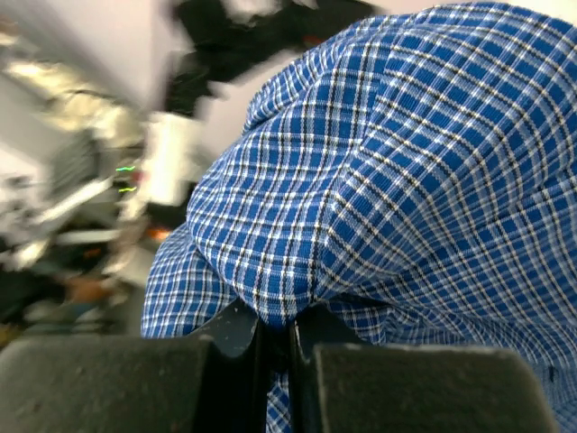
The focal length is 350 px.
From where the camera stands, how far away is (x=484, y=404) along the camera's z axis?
0.100 ft

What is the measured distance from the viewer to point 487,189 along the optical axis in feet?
0.305

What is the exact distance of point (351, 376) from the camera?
0.105 ft

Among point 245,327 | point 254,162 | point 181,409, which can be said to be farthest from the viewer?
point 254,162

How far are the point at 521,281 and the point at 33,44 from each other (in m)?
0.963

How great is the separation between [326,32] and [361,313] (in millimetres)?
406

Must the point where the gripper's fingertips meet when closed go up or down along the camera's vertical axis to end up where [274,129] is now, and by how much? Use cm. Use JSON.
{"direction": "up", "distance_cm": 4.7}

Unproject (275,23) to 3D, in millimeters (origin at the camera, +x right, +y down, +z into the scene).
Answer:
(-16, -242, 431)

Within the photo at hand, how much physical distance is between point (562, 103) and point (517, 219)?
0.031 metres

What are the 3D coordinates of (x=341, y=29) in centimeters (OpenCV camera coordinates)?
(6.4, -23.2, 42.7)

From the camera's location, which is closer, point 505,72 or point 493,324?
point 505,72

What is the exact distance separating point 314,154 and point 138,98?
2.909ft

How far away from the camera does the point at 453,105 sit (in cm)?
9.0

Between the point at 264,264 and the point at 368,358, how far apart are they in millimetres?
60

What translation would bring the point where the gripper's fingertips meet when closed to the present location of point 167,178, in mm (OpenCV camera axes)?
(-190, -86, 416)

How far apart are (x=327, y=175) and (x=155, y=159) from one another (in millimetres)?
501

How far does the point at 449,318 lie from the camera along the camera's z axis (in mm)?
117

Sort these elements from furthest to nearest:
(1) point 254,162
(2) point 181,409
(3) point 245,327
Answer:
1. (1) point 254,162
2. (3) point 245,327
3. (2) point 181,409

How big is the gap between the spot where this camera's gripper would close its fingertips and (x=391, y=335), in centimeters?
5.2

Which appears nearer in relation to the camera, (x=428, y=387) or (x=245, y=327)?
(x=428, y=387)

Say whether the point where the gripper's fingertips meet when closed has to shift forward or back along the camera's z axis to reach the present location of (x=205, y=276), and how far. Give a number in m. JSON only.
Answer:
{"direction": "back", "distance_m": 0.039}

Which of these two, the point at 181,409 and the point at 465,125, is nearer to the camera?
the point at 181,409

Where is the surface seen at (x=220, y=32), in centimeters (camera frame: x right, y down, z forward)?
(-8.3, -22.9, 42.8)

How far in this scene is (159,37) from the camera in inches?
27.97

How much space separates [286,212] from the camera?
0.317ft

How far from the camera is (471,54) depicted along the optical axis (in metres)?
0.090

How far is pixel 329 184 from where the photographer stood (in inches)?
3.71
